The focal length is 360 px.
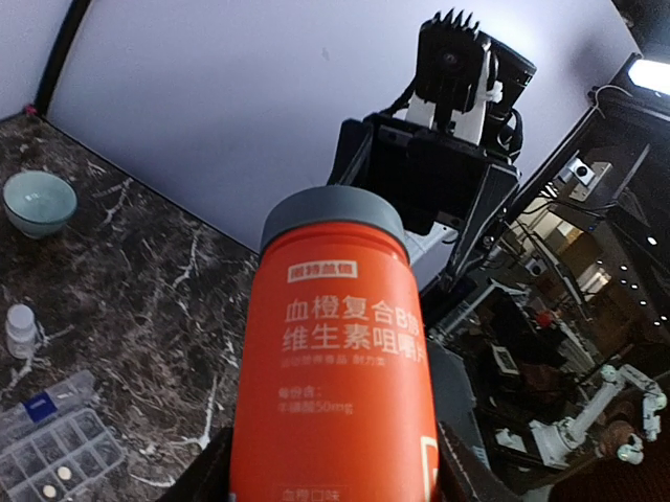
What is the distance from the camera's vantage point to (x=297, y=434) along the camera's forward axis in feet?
0.21

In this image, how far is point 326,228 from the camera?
9.9 cm

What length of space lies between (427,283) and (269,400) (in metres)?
0.82

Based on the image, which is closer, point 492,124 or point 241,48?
point 492,124

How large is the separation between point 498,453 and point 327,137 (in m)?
0.80

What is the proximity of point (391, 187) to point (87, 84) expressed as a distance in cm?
72.5

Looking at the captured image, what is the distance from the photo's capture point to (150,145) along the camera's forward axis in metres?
0.66

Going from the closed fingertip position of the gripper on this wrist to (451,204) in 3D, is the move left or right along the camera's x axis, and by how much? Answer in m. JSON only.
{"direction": "right", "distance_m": 0.080}

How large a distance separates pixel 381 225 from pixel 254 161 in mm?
632

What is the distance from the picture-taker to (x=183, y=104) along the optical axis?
24.62 inches

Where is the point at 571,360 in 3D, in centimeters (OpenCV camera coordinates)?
(271.6, 118.9, 323.0)

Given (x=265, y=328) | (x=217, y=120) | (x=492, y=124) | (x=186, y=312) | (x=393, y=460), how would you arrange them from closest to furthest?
(x=393, y=460), (x=265, y=328), (x=492, y=124), (x=186, y=312), (x=217, y=120)

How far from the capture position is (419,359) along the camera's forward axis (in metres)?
0.08

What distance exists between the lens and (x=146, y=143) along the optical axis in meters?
0.66

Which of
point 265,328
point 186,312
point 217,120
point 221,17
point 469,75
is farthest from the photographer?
point 217,120

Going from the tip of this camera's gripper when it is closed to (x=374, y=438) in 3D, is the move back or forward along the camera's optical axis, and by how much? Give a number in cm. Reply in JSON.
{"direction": "back", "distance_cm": 2.9}

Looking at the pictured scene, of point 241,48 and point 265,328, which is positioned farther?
point 241,48

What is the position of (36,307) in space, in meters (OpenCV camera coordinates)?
(-0.345, 0.065, 0.327)

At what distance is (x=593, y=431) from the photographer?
749mm

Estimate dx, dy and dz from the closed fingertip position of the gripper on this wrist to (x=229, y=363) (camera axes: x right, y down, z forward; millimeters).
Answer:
(-137, 100, 382)

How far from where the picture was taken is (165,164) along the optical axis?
0.69m

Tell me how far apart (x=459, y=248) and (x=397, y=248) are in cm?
7.4

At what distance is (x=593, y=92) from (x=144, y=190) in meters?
0.96

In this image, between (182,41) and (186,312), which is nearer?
(186,312)

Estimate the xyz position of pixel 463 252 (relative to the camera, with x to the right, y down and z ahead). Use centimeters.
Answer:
(6.5, 0.0, 16.3)

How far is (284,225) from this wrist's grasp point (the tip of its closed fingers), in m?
0.07

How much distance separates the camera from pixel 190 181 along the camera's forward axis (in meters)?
0.71
